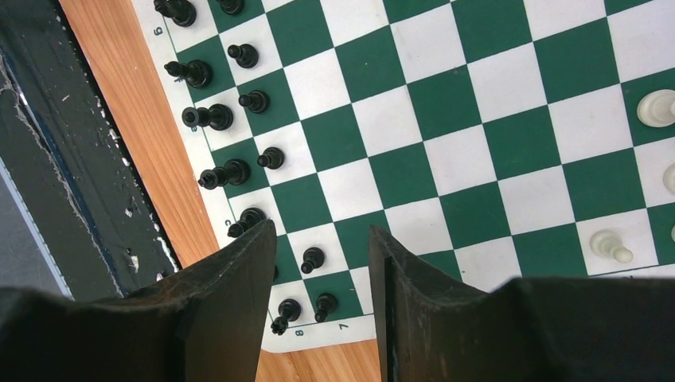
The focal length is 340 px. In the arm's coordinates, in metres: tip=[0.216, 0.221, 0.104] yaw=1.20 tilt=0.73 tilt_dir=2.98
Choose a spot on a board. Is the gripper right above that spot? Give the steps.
Board: pixel (455, 129)
Spot straight below the gripper: (351, 193)
Offset right in the picture ≈ 0.066 m
Offset up in the picture ≈ 0.043 m
Picture right, in the arm's axes = (cos(yaw), sin(yaw)) = (cos(1.20), sin(1.20)) = (0.362, 0.932)
Picture up, in the arm's axes = (-sin(yaw), cos(yaw)) = (-0.932, 0.362)
Move = offset right × picture right + offset up × picture up = 0.066 × (0.362, 0.932) + 0.043 × (-0.932, 0.362) = (-0.016, 0.077) m
Target = tip + move = (0.216, 0.221) + (-0.016, 0.077) = (0.200, 0.298) m
Length of the move = √((-0.016)² + 0.077²) = 0.079 m
Lined up (within 0.02 m)? 0.079 ≥ 0.02, so no
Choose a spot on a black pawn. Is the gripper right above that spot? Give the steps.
Black pawn: pixel (242, 52)
Spot straight below the gripper: (351, 193)
Offset right in the picture ≈ -0.069 m
Offset up in the picture ≈ 0.094 m
Picture right, in the arm's axes = (cos(yaw), sin(yaw)) = (cos(1.20), sin(1.20)) = (0.362, 0.932)
Picture up, in the arm's axes = (-sin(yaw), cos(yaw)) = (-0.932, 0.362)
Move = offset right × picture right + offset up × picture up = -0.069 × (0.362, 0.932) + 0.094 × (-0.932, 0.362) = (-0.113, -0.030) m
Target = tip + move = (0.216, 0.221) + (-0.113, -0.030) = (0.103, 0.191) m
Length of the move = √((-0.113)² + (-0.030)²) = 0.117 m
Lined up (within 0.02 m)? 0.117 ≥ 0.02, so no
